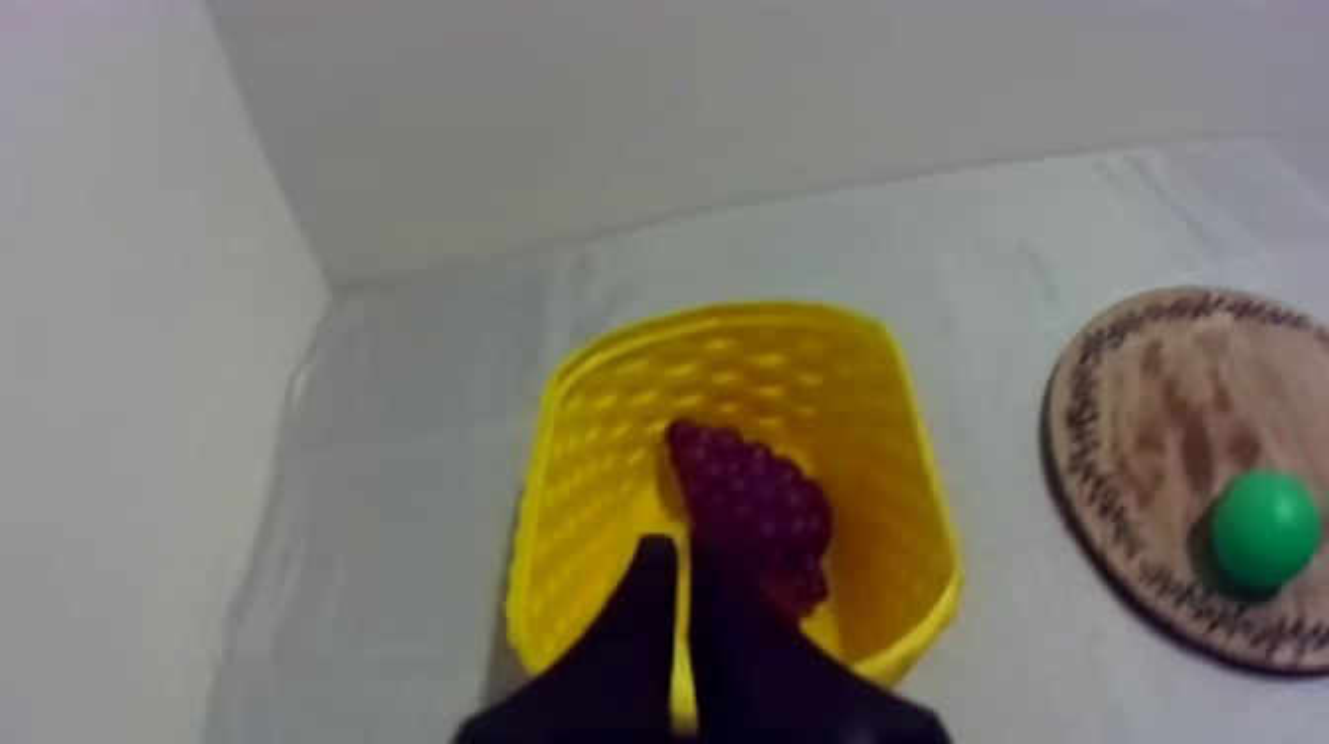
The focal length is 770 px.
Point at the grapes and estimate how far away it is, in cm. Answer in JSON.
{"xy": [750, 501], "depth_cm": 40.9}
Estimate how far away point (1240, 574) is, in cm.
33.2
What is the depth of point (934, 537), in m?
0.316
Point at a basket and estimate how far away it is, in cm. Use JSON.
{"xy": [594, 414], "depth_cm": 42.4}
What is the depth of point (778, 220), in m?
0.689
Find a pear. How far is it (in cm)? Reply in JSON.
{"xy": [1262, 531], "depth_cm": 31.9}
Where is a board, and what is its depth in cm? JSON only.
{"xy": [1159, 456], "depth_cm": 42.6}
